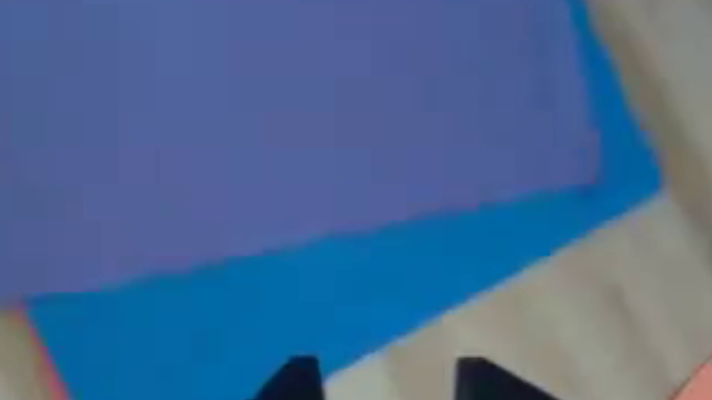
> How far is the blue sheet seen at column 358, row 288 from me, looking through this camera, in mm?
322 millimetres
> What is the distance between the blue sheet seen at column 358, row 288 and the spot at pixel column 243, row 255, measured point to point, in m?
0.053 metres
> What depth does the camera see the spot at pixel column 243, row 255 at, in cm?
30.6 centimetres
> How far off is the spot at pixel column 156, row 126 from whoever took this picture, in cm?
30.4 centimetres
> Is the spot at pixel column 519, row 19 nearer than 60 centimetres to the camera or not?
yes
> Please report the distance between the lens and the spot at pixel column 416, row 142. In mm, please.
345 millimetres
